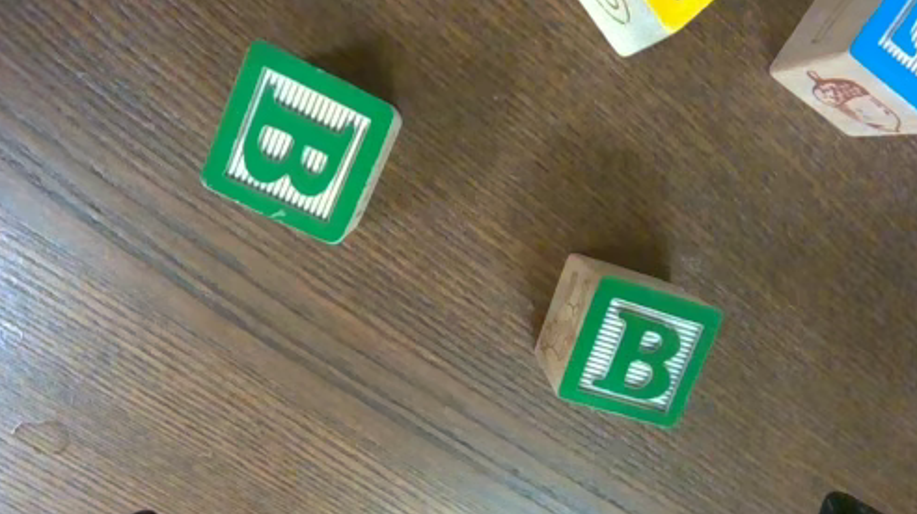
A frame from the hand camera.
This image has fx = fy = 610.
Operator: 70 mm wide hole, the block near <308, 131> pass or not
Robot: yes
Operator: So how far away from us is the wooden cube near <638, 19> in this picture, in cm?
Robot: Looks like 12.6 cm.
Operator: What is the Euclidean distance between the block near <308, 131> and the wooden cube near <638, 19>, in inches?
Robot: Close to 2.8 in.
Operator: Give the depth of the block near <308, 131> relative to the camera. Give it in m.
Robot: Approximately 0.118 m.
